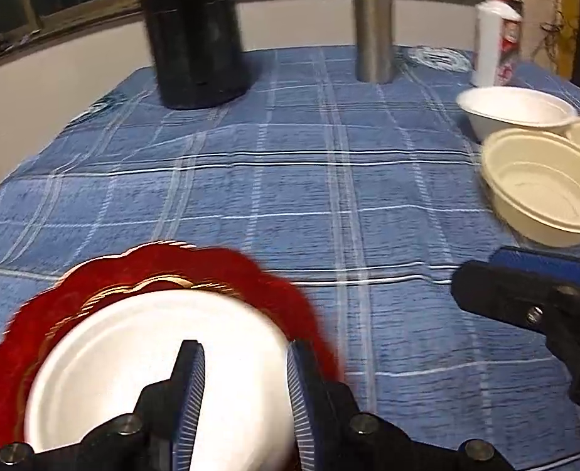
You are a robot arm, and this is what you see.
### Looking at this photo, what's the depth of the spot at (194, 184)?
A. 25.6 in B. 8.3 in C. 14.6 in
C. 14.6 in

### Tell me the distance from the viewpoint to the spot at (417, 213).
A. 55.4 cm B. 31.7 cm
B. 31.7 cm

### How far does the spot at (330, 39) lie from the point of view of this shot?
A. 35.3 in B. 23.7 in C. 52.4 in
C. 52.4 in

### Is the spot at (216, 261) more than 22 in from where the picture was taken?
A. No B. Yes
A. No

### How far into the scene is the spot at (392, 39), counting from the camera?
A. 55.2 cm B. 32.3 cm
A. 55.2 cm

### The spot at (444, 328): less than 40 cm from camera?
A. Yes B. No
A. Yes

